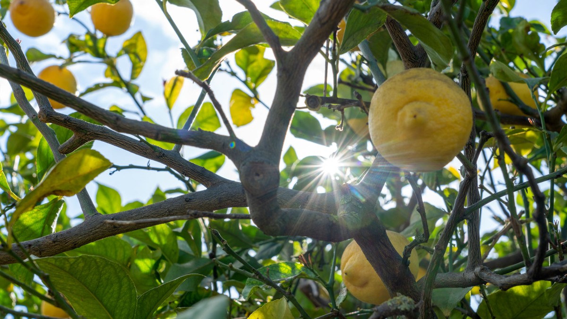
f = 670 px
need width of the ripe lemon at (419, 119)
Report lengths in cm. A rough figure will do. roughly 8 cm
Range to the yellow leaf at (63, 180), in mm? roughly 497 mm
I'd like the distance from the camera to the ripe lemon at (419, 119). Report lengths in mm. roughly 484 mm
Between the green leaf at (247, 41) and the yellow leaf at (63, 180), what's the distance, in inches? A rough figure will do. roughly 7 in
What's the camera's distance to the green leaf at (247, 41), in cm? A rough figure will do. roughly 55 cm
